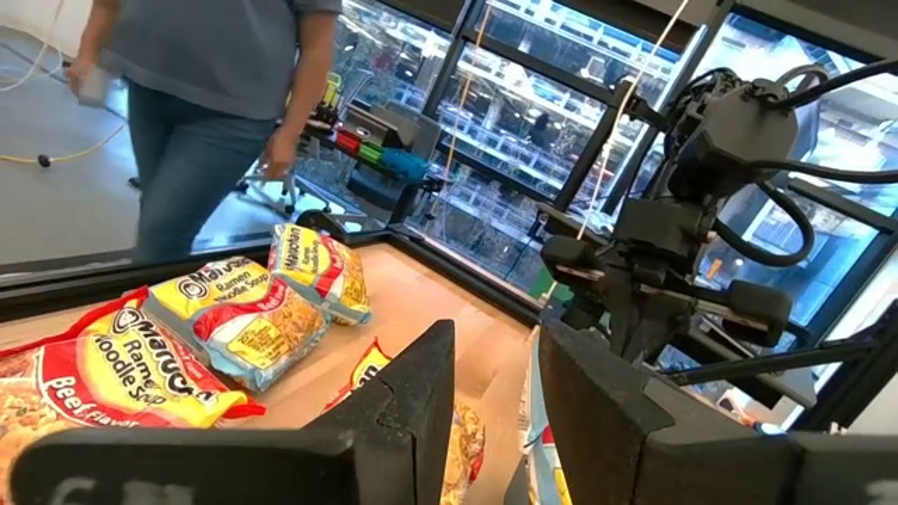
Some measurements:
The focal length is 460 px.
lateral correction for the red Maruchan packet located at <110, 373>	Left 0.197 m
end effector approach distance the red Maruchan packet located at <110, 373>	0.111 m
